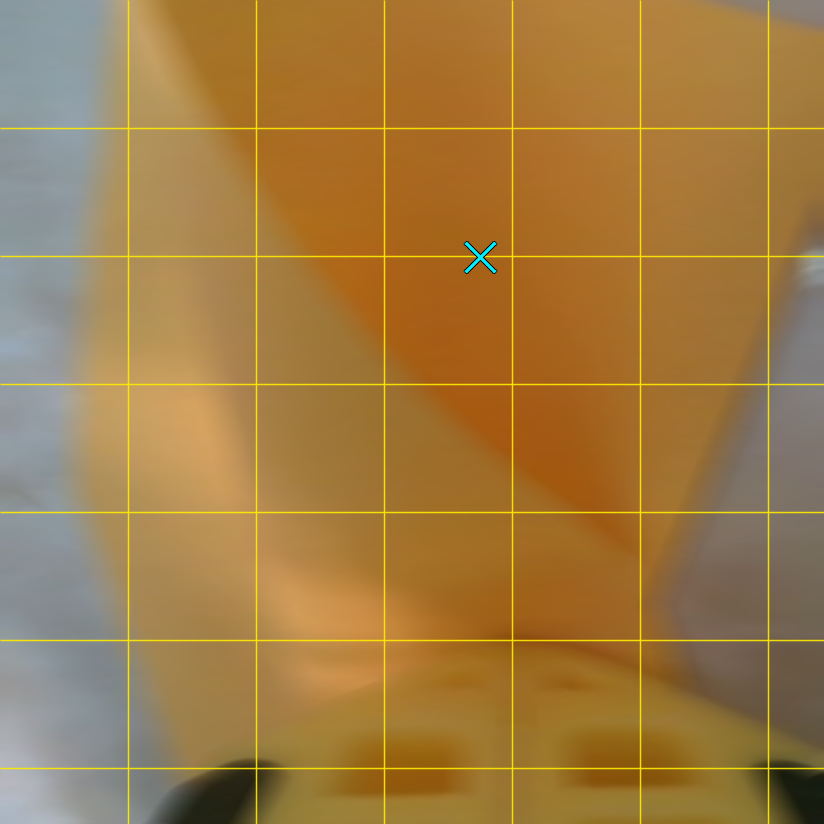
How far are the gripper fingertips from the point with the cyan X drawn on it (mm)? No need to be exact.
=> Approximately 50 mm
